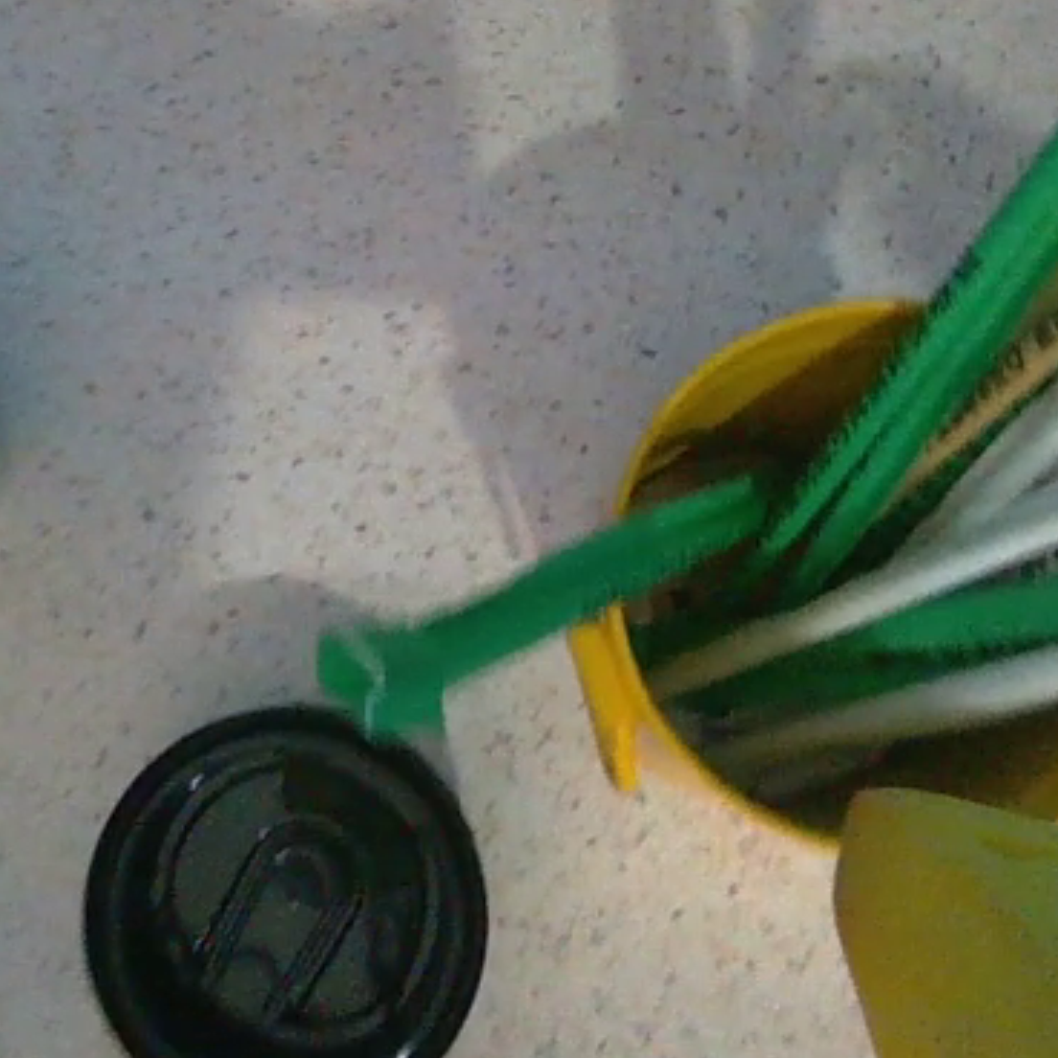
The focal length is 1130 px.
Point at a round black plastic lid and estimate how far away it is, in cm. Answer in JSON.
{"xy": [283, 909], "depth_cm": 26.3}
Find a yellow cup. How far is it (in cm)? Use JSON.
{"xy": [783, 386], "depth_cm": 22.4}
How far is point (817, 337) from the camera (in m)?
0.201
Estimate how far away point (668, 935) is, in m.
0.277
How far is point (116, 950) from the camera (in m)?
0.251
